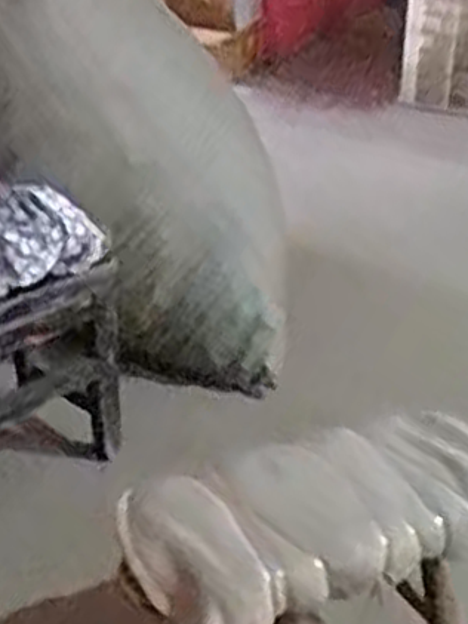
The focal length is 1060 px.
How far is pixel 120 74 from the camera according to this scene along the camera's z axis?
1402 millimetres

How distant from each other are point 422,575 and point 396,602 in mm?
55

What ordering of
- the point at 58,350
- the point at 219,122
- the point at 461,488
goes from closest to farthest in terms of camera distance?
the point at 461,488, the point at 58,350, the point at 219,122

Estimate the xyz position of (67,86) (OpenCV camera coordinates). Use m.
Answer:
(-0.210, -0.284, 1.317)

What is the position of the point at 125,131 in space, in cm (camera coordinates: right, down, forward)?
(-14.8, -24.6, 142.7)

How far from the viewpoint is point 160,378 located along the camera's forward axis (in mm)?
1483

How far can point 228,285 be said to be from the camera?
1.520 metres

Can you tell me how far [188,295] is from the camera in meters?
1.502

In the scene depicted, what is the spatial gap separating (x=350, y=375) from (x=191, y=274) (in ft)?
2.606

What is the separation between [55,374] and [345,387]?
3.149ft

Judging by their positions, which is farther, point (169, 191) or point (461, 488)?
point (169, 191)

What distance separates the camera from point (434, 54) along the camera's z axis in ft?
9.136

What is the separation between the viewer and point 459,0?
8.847ft

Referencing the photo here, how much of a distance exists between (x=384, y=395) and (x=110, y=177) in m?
0.971

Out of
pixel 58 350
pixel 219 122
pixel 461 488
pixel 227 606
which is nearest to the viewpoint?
pixel 227 606

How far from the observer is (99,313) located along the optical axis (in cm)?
132.5

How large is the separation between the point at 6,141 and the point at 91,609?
56.7 centimetres

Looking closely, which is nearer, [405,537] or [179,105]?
[405,537]

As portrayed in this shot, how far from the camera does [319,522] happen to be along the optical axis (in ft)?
2.996

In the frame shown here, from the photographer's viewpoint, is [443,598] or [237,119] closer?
[443,598]

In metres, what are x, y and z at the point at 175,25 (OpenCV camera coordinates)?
(-0.086, -0.419, 1.535)

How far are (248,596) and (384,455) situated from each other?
235mm

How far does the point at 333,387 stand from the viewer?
2.213 metres
